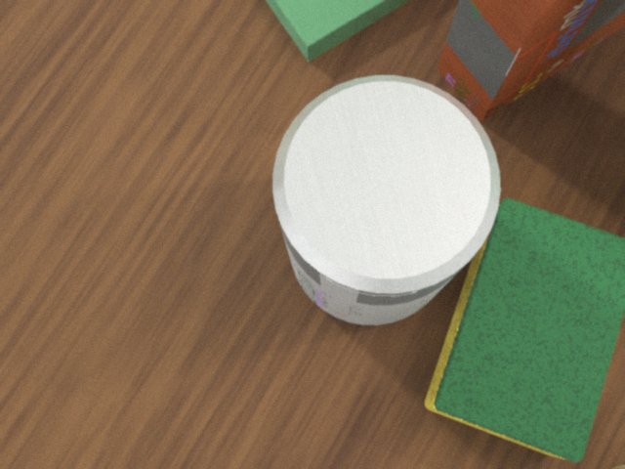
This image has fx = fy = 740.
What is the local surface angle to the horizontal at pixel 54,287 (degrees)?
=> 0
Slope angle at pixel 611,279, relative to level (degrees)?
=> 0
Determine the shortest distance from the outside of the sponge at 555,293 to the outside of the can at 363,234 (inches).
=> 0.4
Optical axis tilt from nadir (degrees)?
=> 13
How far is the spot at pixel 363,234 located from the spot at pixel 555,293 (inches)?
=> 4.3
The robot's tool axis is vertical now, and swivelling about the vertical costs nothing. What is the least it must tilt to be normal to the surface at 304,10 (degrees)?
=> 0
